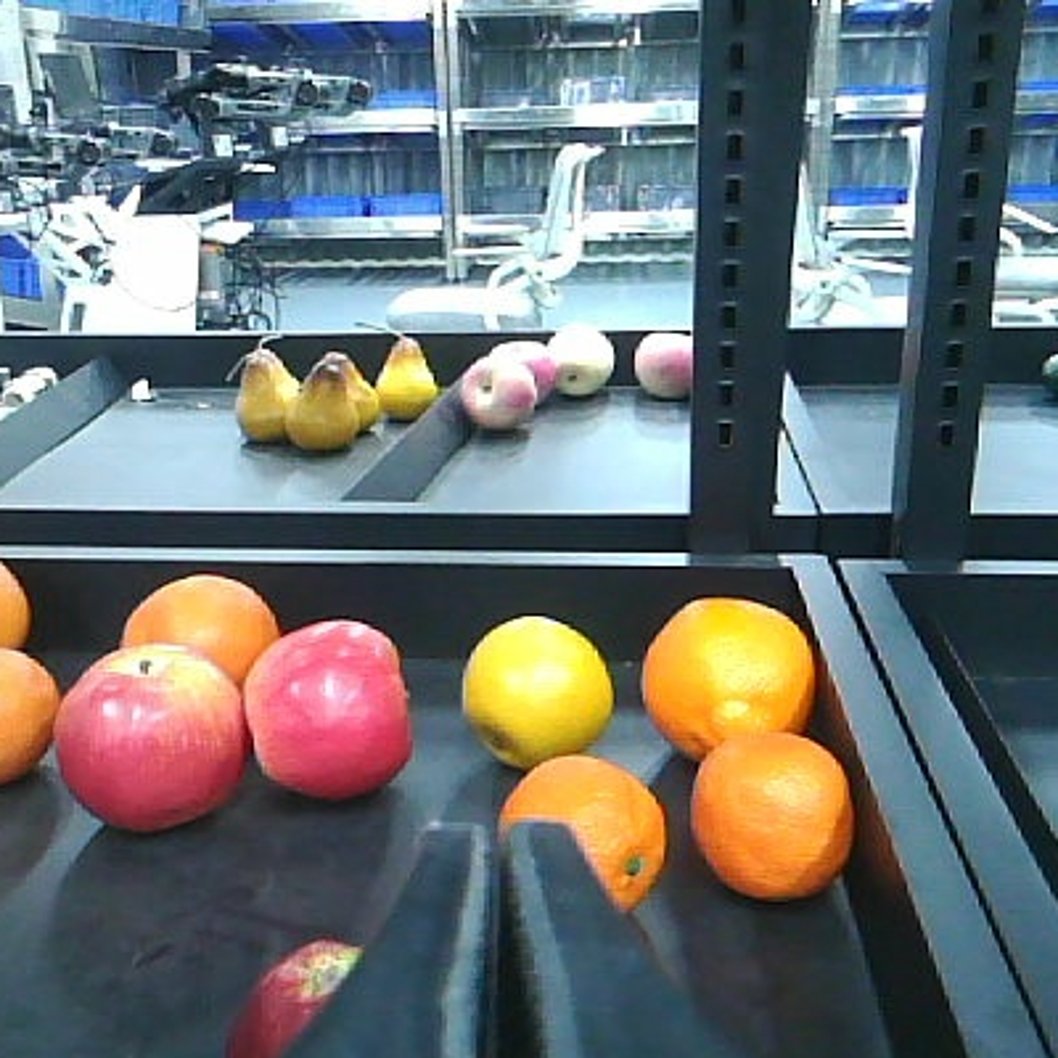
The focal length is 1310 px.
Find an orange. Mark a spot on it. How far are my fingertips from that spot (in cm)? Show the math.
Where the fingertips would meet: pixel (488, 923), depth ≈ 12.0 cm
Orange: pixel (583, 792), depth ≈ 57.2 cm
Forward = object depth − fingertip depth = 57.2 − 12.0 = 45.2 cm
Right of the fingertips ≈ 4.2 cm
Down from the fingertips ≈ 5.6 cm
Distance = √(forward² + right² + down²) = √(45.2² + 4.2² + 5.6²) = 45.7 cm
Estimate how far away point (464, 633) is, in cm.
86.5
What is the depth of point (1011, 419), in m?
1.379
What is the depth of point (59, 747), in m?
0.660
